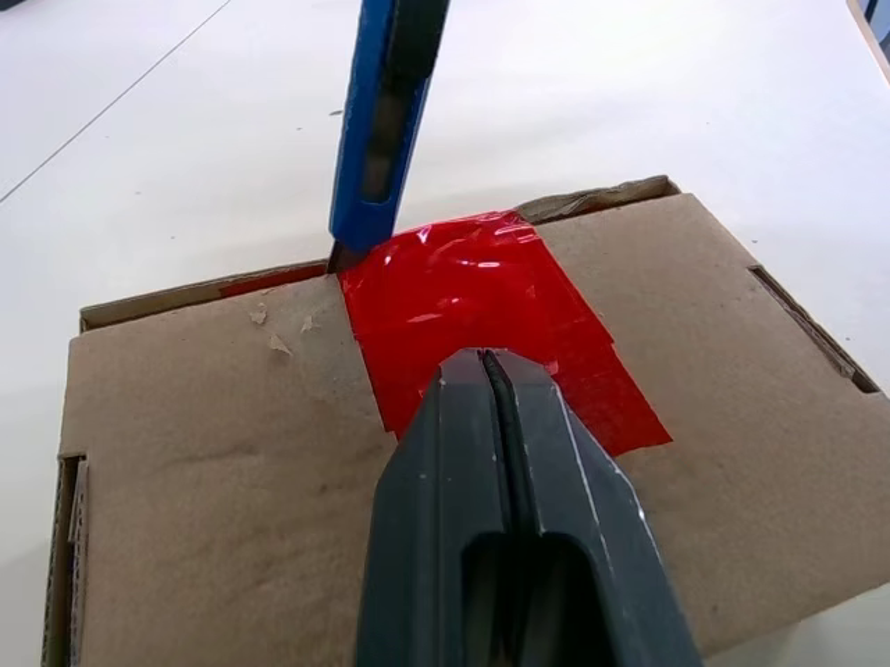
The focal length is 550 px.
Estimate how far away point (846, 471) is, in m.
0.094
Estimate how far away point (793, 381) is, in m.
0.107
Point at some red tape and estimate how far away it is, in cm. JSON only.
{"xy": [477, 281], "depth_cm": 11.7}
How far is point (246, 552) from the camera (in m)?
0.089
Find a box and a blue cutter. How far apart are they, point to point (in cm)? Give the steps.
Box: at (227, 448), depth ≈ 10.0 cm
Blue cutter: at (399, 31), depth ≈ 9.3 cm
Offset across the image ≈ 8.0 cm
Depth offset = 10.0 − 9.3 = 0.7 cm
Distance = √(offset across the image² + depth offset²) = √(8.0² + 0.7²) = 8.0 cm
